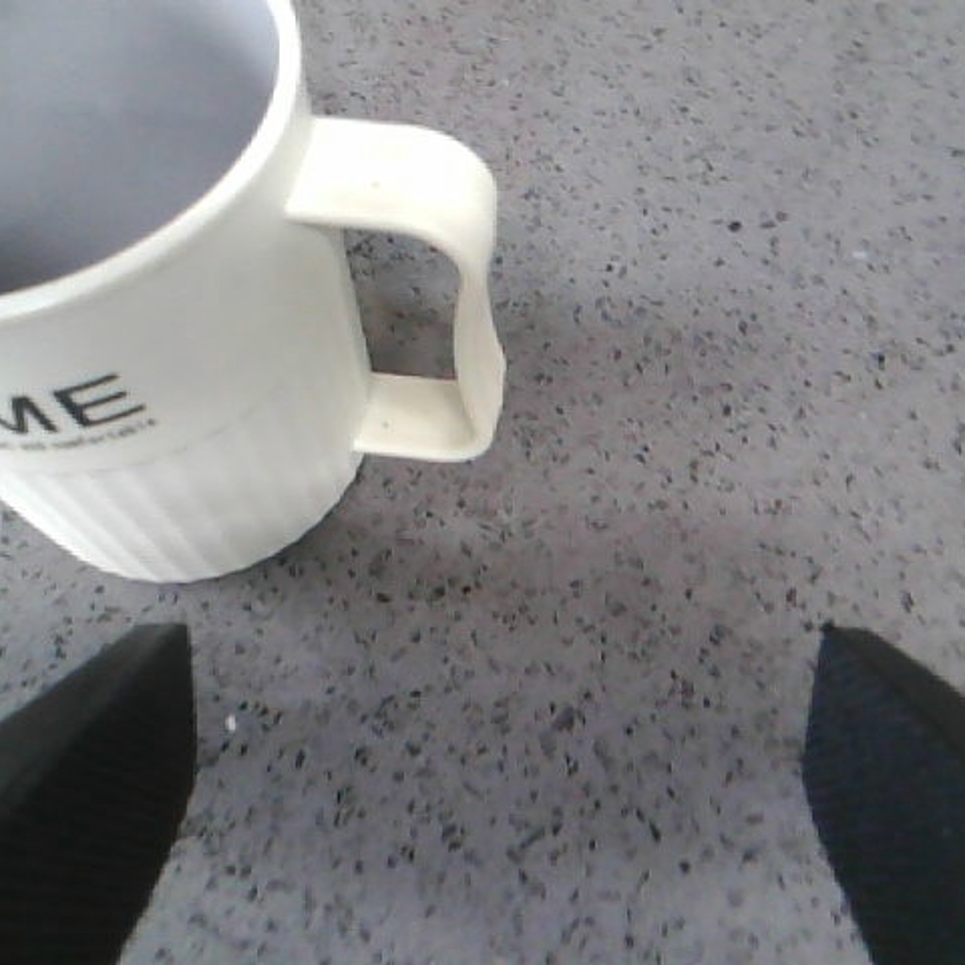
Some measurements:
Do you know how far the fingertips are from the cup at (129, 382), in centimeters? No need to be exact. 7 cm
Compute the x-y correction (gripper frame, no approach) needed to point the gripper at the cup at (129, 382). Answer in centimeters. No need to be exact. left by 5 cm / up by 3 cm
